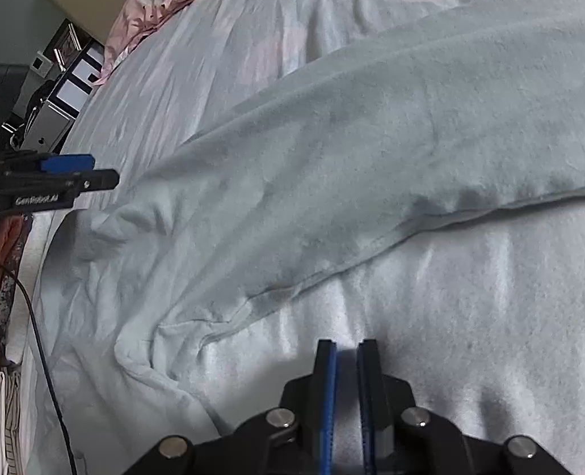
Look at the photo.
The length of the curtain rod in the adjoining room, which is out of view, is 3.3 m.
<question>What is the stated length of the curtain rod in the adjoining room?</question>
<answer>3.3 m</answer>
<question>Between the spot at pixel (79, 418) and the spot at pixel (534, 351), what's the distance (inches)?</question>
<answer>~11.2 inches</answer>
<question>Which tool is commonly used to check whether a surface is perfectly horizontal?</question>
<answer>A spirit level</answer>
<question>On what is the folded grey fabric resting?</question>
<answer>The folded grey fabric is resting on a pale, light grey cloth surface.</answer>
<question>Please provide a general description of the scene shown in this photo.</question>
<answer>A piece of plain grey fabric lies folded and rumpled across a pale, light grey cloth surface. Dark mechanical parts with visible screws and blue accents enter from the bottom edge, and another dark mechanical part with a blue section enters from the left. Some pink patterned fabric and dark, cluttered items are partly visible towards the upper left.</answer>
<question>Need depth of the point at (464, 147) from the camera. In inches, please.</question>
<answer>4.2 inches from the camera.</answer>
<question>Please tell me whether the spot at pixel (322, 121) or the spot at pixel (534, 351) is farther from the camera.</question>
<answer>The spot at pixel (322, 121), by depth.</answer>
